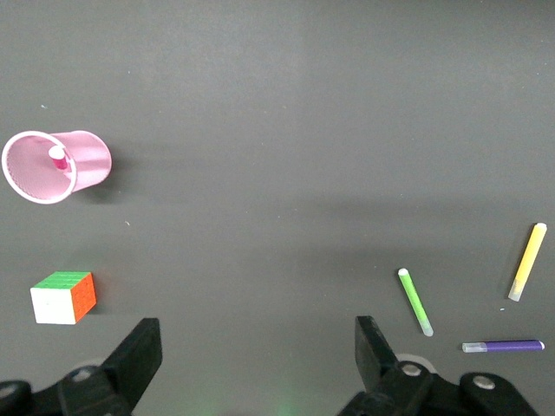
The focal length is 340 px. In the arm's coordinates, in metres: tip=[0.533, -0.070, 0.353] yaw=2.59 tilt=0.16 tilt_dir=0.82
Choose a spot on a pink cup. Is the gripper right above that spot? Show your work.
Pink cup: at (47, 166)
Where the gripper would land: (280, 196)
Error right in the image ≈ -0.317 m
Error up in the image ≈ 0.057 m
Image right, in the arm's axes = (cos(yaw), sin(yaw)) = (cos(2.59), sin(2.59)) = (-0.852, 0.524)
Image up, in the arm's axes = (-sin(yaw), cos(yaw)) = (-0.524, -0.852)
Move = error right · image right + error up · image up = -0.317 · (-0.852, 0.524) + 0.057 · (-0.524, -0.852) = (0.240, -0.215) m
Target = tip + move = (0.533, -0.070) + (0.240, -0.215) = (0.773, -0.285) m
Distance to move = √(0.240² + (-0.215)²) = 0.322 m
Lined up (within 0.02 m)? 0.322 ≥ 0.02, so no
